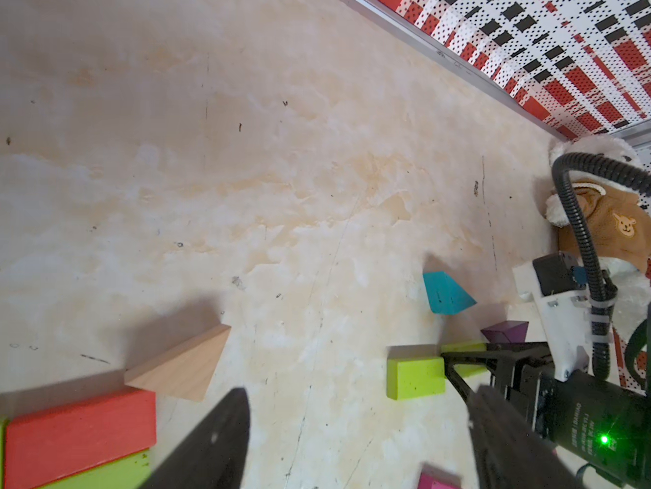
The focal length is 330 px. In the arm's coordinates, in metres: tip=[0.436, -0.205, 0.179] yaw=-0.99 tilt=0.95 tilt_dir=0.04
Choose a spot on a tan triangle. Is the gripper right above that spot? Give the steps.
Tan triangle: pixel (176, 373)
Going straight down, the gripper lands at: (218, 362)
Offset right in the picture ~ -0.029 m
Offset up in the picture ~ -0.002 m
Picture right, in the arm's axes = (cos(yaw), sin(yaw)) = (cos(-0.99), sin(-0.99)) = (0.549, -0.836)
Picture up, in the arm's axes = (-sin(yaw), cos(yaw)) = (0.836, 0.549)
Move = offset right * picture right + offset up * picture up = -0.029 * (0.549, -0.836) + (-0.002) * (0.836, 0.549) = (-0.018, 0.023) m
Target = tip + move = (0.436, -0.205) + (-0.018, 0.023) = (0.418, -0.182) m
Length of the move = sqrt((-0.018)**2 + 0.023**2) = 0.029 m
Lined up (within 0.02 m)? 0.029 >= 0.02, so no
